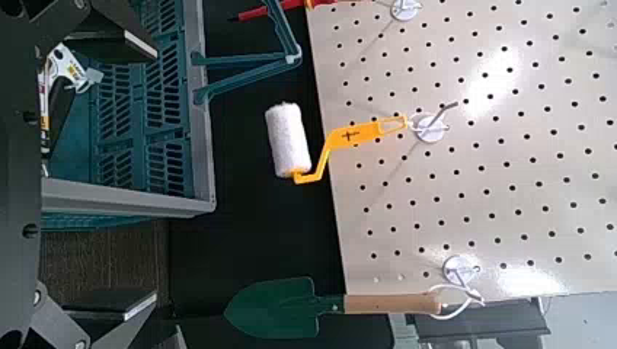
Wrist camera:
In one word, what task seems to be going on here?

Organizing

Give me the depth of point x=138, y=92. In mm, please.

361 mm

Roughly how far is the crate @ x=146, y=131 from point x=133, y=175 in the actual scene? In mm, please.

51 mm

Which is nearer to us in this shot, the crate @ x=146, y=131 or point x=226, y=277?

The crate @ x=146, y=131

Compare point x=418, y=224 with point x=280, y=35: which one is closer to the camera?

Point x=280, y=35

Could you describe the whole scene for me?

A pale pegboard with rows of small holes has white hooks on it, with a small paint roller and a garden trowel hanging from two of them. To the left, a teal and grey plastic crate holds a few items, including what looks like a glue gun. Dark robot or gripper parts show along the left edge.

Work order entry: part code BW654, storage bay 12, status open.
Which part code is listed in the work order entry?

The part code listed is BW654.

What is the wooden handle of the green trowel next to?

It is next to a white hook at the lower part of the pegboard, with a white loop of cord at its end.

